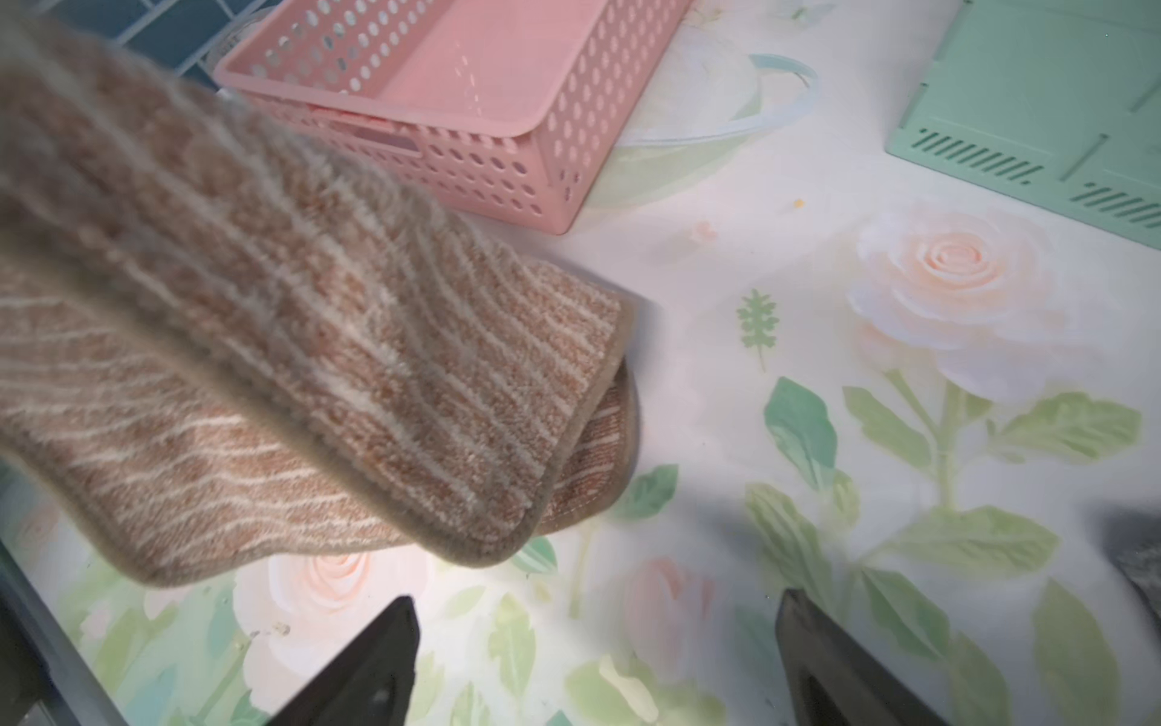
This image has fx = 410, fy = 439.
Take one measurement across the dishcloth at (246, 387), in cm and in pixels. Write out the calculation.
Physical span ≈ 15.9 cm
Opposite edges: (155, 584), (353, 159)
Apparent span = √((353 - 155)² + (584 - 159)²) = 469 px
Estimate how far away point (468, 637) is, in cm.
19.4
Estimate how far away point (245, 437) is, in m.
0.143
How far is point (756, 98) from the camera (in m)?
0.292
